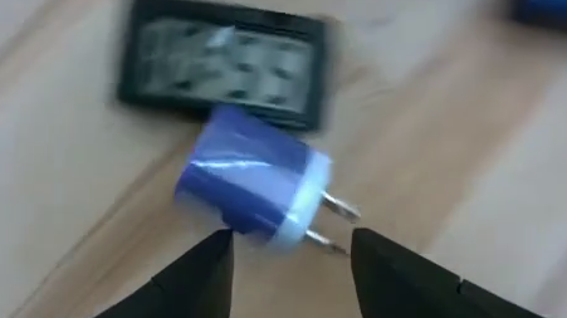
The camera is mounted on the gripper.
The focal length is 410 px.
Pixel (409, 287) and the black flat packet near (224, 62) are 8 centimetres apart.
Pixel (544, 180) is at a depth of 15 centimetres.
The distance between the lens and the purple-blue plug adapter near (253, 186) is 10 centimetres.
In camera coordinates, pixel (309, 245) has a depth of 13 centimetres.
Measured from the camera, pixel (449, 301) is 7 centimetres away.
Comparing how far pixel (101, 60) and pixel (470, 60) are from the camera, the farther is pixel (470, 60).
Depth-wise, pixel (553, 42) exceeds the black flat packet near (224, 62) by 4 centimetres.
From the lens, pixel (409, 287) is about 7 centimetres away.
